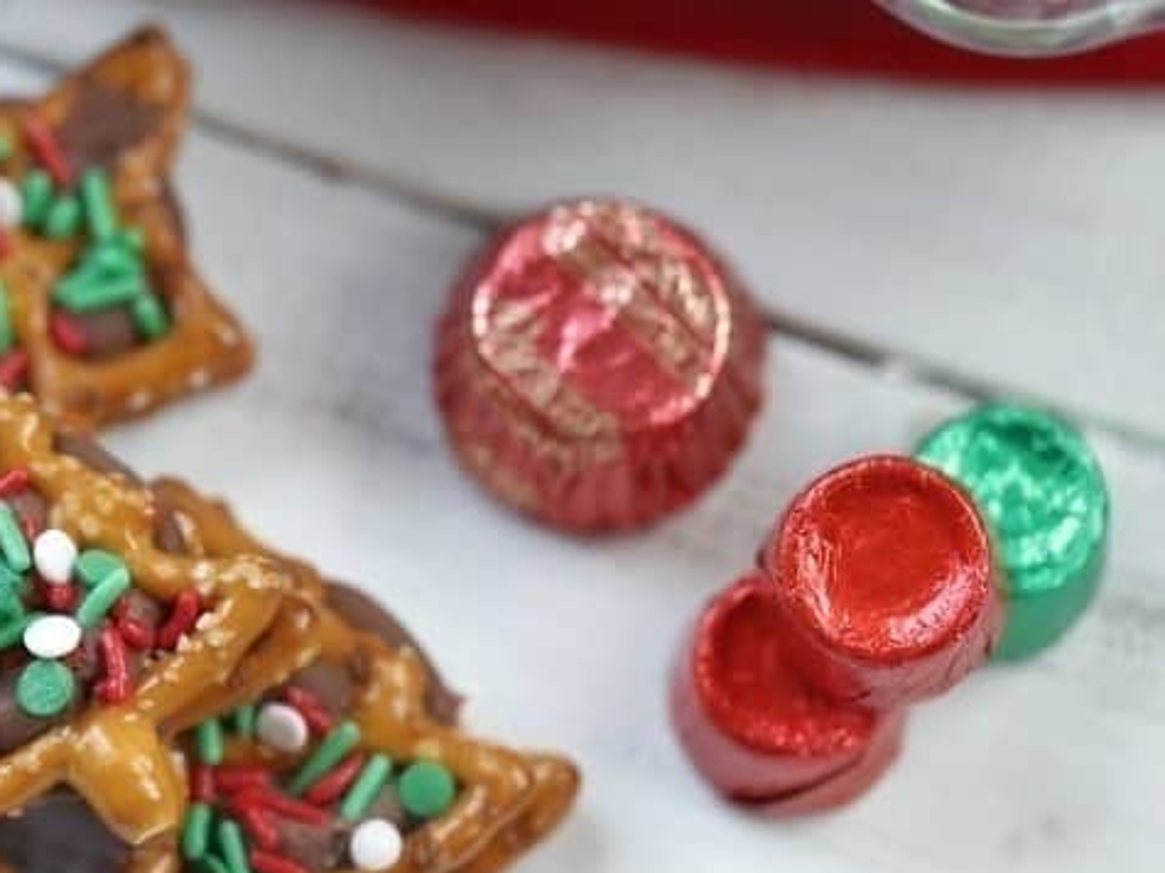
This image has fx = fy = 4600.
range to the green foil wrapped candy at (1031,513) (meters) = 0.399
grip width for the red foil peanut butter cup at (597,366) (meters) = 0.029
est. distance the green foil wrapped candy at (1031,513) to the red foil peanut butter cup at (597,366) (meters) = 0.040
